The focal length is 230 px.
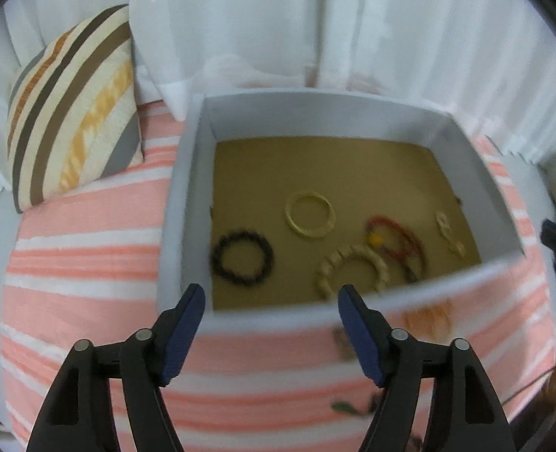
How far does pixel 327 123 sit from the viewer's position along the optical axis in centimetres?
36.2

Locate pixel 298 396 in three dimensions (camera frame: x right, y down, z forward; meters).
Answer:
(0.025, 0.187, 0.204)

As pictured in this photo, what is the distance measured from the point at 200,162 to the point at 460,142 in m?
0.450

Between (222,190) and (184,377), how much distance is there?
0.250 metres

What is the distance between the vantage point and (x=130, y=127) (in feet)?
1.013

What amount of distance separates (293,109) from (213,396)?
0.402 m

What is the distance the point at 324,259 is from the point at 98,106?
42.6cm

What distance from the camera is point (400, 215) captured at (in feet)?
1.053

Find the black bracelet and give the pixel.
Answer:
(243, 257)

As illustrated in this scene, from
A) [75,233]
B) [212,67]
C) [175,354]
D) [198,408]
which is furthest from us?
[212,67]

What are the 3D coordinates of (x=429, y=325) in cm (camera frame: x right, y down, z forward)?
(20.4, 13.3, 24.1)

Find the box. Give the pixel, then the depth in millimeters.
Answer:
(182, 212), 191 millimeters

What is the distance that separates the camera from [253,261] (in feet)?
0.902

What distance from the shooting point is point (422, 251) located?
11.46 inches

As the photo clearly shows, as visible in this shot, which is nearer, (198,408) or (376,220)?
(198,408)

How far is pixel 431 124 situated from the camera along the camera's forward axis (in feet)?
1.161

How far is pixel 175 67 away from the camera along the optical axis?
0.992 ft

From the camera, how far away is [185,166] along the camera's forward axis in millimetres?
216

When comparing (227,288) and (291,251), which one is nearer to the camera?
(227,288)
